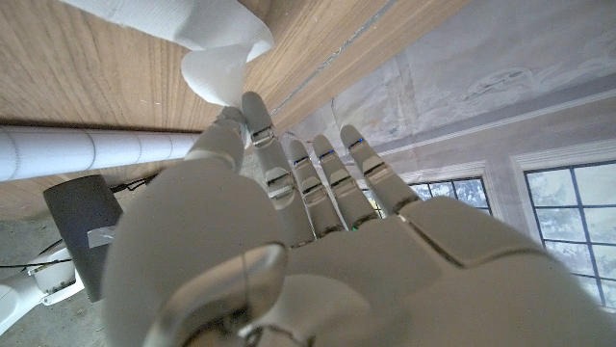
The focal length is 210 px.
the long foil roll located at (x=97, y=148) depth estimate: 0.204 m
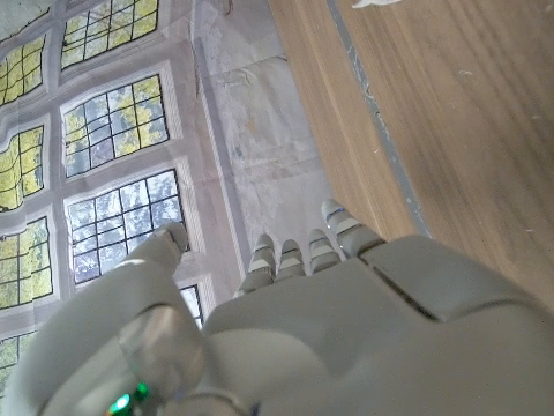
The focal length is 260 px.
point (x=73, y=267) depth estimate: 0.503 m
